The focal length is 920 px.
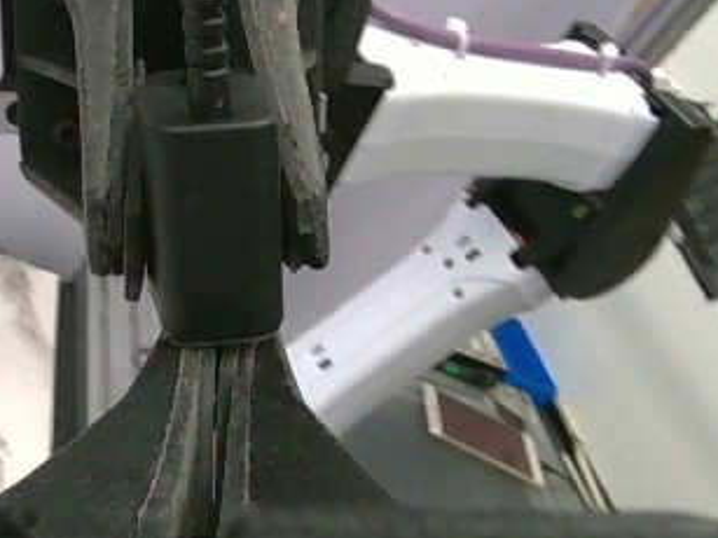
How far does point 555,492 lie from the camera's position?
102.4cm

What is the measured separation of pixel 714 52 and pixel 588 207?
95.75 inches

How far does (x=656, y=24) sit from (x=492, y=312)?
0.372 meters

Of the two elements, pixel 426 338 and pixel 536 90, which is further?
pixel 426 338

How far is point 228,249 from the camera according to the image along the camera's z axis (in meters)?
0.119

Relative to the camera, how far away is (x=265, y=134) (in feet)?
0.382

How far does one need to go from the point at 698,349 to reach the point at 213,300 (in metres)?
2.771

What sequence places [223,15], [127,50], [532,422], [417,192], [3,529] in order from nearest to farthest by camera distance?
1. [3,529]
2. [223,15]
3. [127,50]
4. [417,192]
5. [532,422]

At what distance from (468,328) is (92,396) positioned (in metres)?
0.324

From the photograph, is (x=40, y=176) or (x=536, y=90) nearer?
(x=40, y=176)

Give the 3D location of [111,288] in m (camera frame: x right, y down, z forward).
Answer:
(-0.223, 0.018, 0.810)

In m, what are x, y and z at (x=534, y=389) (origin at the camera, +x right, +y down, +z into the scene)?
(0.556, 0.384, 3.034)

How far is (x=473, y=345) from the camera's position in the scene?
46.73 inches

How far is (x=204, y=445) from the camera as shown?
9.7 centimetres

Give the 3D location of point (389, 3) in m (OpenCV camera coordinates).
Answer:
(0.023, -0.207, 0.713)

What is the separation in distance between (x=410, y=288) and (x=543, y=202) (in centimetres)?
9.1

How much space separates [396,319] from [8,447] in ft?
0.958

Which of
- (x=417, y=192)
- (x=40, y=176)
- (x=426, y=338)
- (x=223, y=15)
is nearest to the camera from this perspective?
(x=223, y=15)

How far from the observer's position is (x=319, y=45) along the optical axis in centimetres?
19.4

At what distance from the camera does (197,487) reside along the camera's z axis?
0.082m

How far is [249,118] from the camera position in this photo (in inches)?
4.60

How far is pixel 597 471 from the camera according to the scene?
2874 millimetres

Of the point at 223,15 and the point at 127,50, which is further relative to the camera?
the point at 127,50
